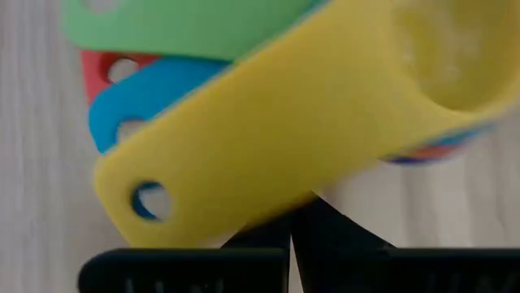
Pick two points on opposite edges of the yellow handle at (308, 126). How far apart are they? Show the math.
Actual size: about 3.8 cm
Endpoints: (271, 43), (332, 180)
Apparent size = sqrt((332 - 271)^2 + (180 - 43)^2) = 150 px
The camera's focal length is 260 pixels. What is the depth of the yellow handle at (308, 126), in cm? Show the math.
Depth = focal length * actual size / apparent size = 260 * 3.8 / 150 = 6.6 cm
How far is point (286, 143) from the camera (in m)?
0.07
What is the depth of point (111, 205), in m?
0.07
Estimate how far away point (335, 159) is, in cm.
6.8
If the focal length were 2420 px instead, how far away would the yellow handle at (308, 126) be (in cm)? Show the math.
Depth = focal length * actual size / apparent size = 2420 * 3.8 / 150 = 61.3 cm
